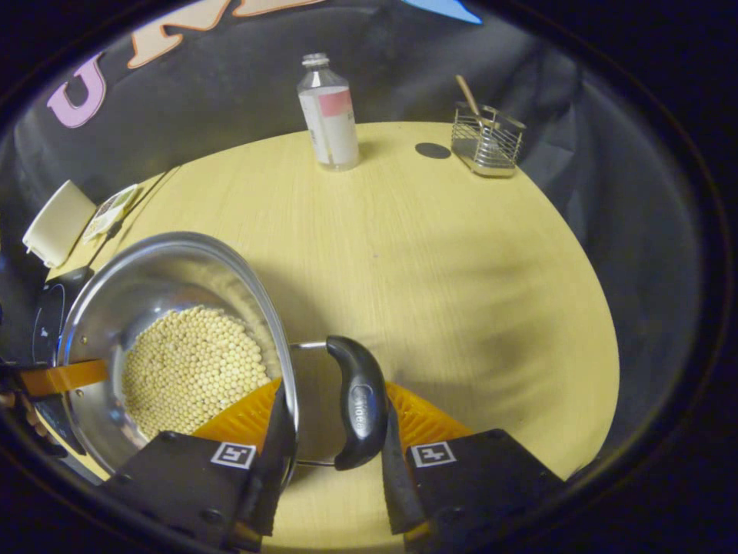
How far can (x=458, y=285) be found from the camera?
0.694ft

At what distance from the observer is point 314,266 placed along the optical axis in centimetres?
22.7

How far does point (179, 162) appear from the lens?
0.376 metres

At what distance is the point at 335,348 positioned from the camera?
12.1cm

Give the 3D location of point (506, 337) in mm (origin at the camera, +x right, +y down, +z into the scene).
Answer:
(119, 56, 183)

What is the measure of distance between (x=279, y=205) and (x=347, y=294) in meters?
0.162

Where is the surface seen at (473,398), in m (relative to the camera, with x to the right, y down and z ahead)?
(0.085, 0.104, 0.158)

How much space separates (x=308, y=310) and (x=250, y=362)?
0.231ft

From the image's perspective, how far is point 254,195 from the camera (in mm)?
294

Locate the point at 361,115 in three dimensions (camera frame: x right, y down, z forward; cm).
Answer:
(0.1, -35.5, 38.3)

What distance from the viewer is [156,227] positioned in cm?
27.9

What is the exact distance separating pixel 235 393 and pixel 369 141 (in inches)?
16.66

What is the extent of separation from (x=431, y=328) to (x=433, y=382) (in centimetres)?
4.9

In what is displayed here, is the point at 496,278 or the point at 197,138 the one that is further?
the point at 197,138

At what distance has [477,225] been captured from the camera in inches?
9.78

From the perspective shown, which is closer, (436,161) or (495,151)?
(495,151)

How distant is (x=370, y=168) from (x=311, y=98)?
0.446ft

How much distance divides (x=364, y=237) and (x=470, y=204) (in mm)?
140

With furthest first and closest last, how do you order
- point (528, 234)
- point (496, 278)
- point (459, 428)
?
point (528, 234)
point (496, 278)
point (459, 428)

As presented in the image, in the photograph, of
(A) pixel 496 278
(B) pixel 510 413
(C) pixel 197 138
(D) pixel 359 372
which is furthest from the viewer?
(C) pixel 197 138

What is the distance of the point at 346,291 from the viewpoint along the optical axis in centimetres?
21.2

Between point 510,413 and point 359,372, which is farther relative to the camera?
point 510,413

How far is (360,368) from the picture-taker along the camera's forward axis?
0.363 feet
